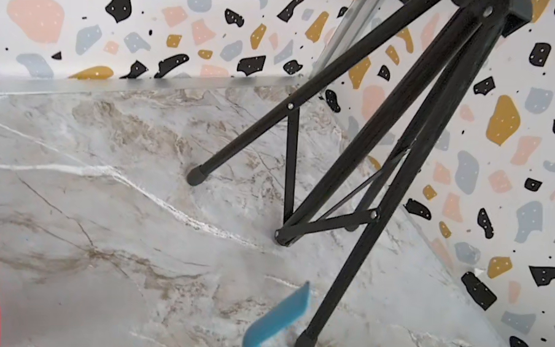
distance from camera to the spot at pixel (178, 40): 56.5 centimetres.
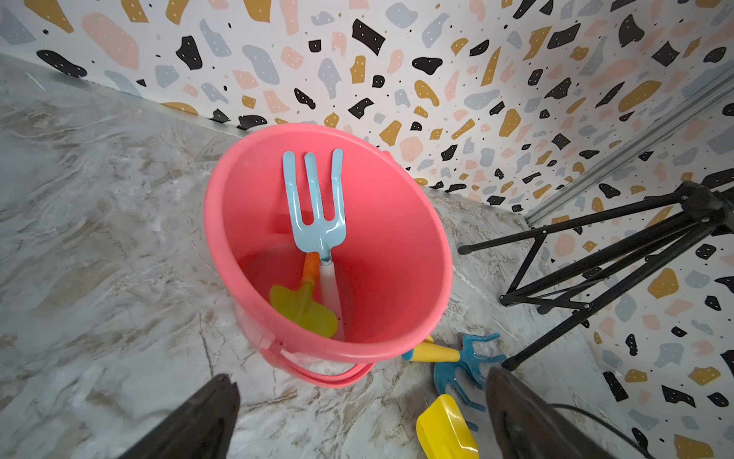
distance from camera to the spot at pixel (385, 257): 31.7 centimetres.
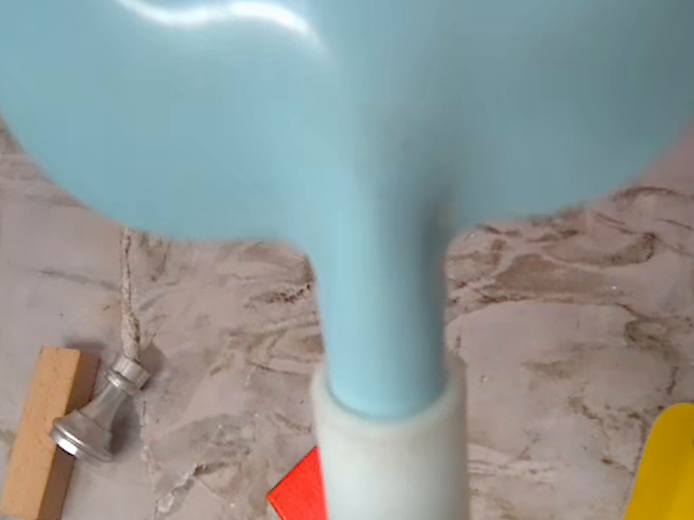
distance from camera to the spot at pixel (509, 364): 28.0 centimetres.
